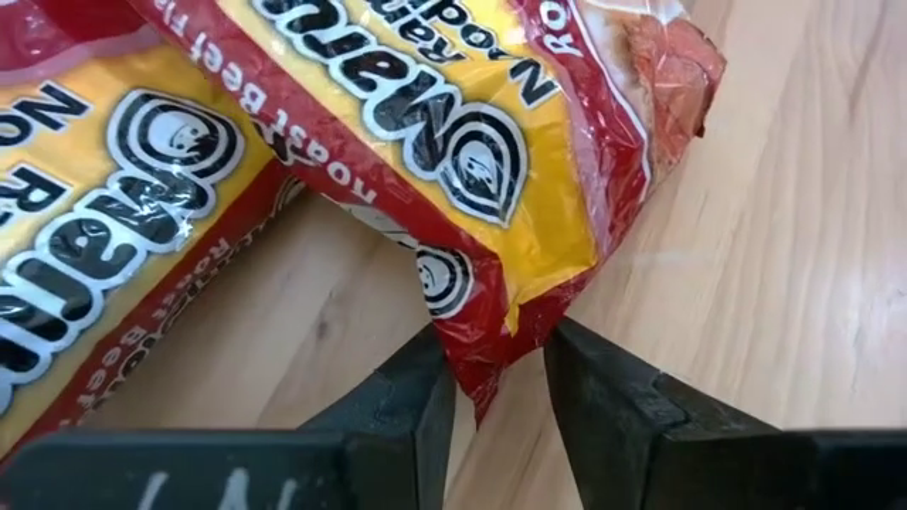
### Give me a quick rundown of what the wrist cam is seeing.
Two shiny red-and-yellow packets with roast beef labelling are on a light wooden surface. Two dark gripper fingers come in from the bottom, on either side of the lower corner of one packet.

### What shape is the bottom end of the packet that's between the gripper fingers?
It narrows to a crumpled point.

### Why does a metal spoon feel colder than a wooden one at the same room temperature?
Metal conducts heat away from your hand faster than wood does.

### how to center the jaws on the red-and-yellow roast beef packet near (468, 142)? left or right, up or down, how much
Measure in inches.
Left by 0.3 inches / up by 1.9 inches

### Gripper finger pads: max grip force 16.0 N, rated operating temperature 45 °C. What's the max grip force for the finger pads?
16.0 N

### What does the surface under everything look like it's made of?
Light-coloured wood

